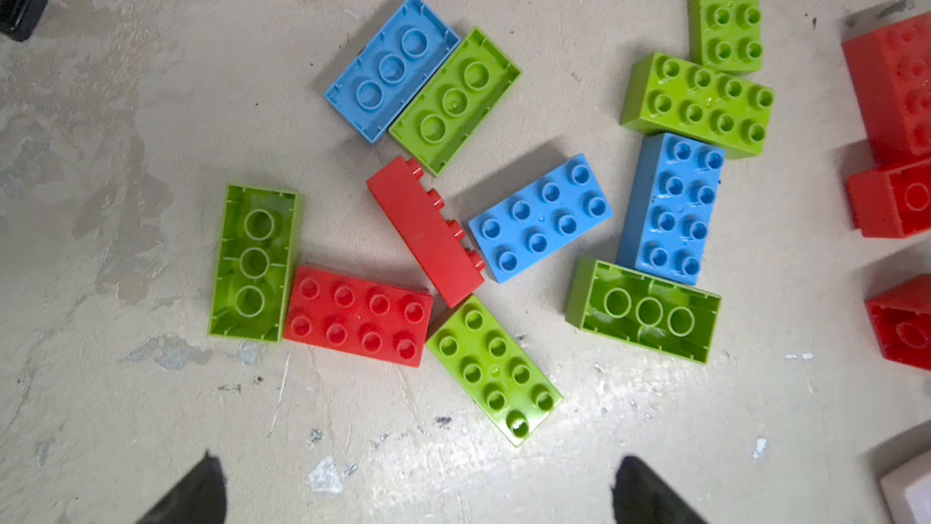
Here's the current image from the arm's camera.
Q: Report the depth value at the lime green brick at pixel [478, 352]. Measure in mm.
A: The lime green brick at pixel [478, 352] sits about 213 mm away.
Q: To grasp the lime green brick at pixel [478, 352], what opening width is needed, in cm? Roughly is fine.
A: Close to 3 cm.
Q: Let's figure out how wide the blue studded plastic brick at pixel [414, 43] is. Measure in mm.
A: 32 mm, roughly.
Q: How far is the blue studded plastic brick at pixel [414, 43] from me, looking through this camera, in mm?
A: Close to 224 mm.
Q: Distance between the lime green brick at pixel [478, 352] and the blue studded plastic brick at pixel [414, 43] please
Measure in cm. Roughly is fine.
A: About 14 cm, straight-line.
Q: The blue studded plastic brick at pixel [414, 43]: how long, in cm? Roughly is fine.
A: Roughly 6 cm at its longest.
